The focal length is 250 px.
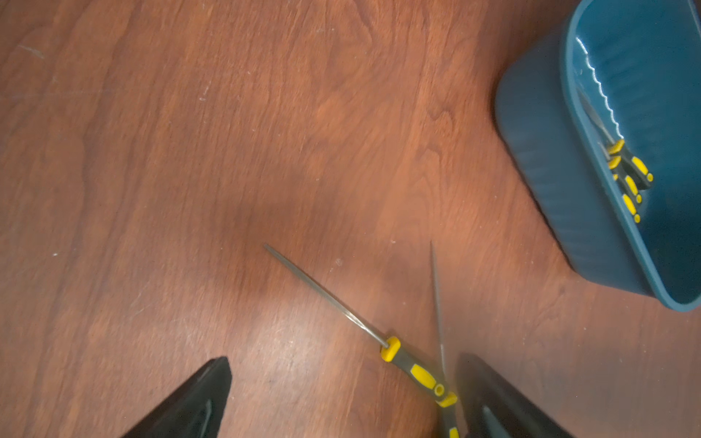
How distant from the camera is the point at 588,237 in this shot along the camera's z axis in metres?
0.212

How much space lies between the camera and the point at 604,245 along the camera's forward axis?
0.206m

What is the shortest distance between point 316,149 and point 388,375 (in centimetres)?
16.7

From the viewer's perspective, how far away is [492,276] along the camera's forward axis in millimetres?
219

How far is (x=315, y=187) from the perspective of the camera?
0.171 m

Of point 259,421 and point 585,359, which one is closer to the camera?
point 259,421

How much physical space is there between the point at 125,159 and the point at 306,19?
14.0cm

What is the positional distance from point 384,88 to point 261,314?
17.5 centimetres

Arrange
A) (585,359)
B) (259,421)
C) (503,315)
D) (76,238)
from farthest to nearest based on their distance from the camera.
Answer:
(585,359) → (503,315) → (259,421) → (76,238)

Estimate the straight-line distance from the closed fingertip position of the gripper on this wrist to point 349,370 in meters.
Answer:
0.099

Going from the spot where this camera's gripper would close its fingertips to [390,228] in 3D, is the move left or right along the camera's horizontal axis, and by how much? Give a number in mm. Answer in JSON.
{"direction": "right", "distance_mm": 34}

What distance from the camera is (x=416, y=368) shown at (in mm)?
182

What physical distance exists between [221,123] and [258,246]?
7.5 cm

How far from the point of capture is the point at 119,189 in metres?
0.137

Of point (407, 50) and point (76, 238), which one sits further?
point (407, 50)

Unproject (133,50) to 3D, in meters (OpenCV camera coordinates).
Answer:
(-0.120, -0.091, 0.139)

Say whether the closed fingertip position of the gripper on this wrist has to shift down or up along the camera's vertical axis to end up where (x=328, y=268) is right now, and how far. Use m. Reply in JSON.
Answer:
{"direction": "up", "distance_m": 0.020}

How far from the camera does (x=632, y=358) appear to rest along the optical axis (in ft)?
0.925

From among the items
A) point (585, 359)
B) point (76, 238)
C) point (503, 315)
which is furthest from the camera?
point (585, 359)

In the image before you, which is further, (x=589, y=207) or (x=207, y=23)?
(x=589, y=207)

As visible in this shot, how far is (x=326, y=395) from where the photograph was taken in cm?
17.5

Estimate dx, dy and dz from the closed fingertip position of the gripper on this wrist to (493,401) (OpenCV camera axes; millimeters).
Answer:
(45, 1, -20)

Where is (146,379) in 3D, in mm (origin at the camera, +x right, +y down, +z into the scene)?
(-116, 85, 142)

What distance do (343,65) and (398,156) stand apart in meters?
0.073

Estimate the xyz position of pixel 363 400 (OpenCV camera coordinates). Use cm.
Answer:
(1.3, 12.5, 18.3)

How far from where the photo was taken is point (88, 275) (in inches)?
5.25

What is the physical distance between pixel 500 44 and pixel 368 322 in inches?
9.93
